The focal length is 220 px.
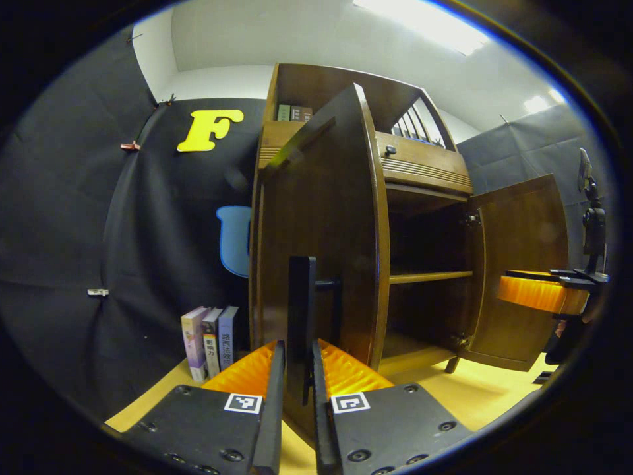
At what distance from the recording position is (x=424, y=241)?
2.296ft

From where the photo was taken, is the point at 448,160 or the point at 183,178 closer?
the point at 448,160

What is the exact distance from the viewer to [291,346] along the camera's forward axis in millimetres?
115

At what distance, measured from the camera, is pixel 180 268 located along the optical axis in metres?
0.68

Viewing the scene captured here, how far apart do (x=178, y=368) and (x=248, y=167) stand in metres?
0.90

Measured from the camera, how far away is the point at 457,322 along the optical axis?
47.8 cm

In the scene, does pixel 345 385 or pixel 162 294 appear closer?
pixel 345 385

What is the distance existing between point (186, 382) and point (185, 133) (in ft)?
3.65

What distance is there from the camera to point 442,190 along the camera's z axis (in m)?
0.46

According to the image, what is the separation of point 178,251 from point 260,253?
0.52 meters

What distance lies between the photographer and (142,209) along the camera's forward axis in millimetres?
628

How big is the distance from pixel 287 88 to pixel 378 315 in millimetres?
917

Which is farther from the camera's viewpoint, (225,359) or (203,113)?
(203,113)

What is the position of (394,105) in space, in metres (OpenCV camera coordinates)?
(0.368, -0.666, 0.721)

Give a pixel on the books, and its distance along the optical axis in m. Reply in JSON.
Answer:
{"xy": [208, 343], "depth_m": 0.422}

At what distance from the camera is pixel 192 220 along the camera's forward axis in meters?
0.71

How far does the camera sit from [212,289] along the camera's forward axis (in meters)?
0.71

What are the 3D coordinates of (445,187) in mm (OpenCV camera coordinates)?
(331, -143, 452)
